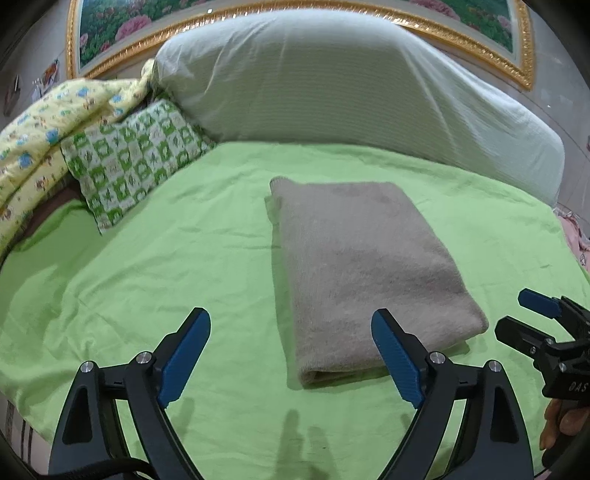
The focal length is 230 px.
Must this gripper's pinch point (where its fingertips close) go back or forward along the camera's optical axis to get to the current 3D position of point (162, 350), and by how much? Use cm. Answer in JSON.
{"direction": "back", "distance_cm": 5.8}

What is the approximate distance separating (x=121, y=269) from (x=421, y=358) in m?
0.389

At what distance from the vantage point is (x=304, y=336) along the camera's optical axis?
197 mm

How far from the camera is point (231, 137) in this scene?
532 millimetres

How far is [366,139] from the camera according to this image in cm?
48.0

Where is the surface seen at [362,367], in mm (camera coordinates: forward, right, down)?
(183, 67, 112)

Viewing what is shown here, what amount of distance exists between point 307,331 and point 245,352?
0.077 m

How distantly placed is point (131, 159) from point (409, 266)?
552 millimetres

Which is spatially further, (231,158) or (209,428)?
(231,158)

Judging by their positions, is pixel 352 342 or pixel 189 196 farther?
pixel 189 196

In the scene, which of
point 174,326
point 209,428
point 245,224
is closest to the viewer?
point 209,428

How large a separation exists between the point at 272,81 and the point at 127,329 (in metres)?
0.544

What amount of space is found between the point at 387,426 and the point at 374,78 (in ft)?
1.930

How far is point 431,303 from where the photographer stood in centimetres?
20.9

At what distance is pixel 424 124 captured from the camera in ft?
1.367

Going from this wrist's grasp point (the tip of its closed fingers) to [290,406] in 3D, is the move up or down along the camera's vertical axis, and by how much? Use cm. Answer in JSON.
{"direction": "down", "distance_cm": 11.9}

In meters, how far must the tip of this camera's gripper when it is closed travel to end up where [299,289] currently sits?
0.095

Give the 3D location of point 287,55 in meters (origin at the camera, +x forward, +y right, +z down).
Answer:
(0.364, -0.008, -0.415)

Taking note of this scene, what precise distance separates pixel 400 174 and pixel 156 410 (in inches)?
22.11

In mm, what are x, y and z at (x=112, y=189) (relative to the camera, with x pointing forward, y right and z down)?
(355, -373, -120)

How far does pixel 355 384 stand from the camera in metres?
0.194

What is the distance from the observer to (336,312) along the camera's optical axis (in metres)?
0.207

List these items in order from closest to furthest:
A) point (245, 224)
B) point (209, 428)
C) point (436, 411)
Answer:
point (436, 411) → point (209, 428) → point (245, 224)

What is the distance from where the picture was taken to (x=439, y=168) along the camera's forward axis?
1.525ft

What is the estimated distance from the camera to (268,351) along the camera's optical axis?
0.737 feet

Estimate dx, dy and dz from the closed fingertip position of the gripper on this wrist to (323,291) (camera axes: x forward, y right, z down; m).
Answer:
(0.089, 0.032, 0.008)
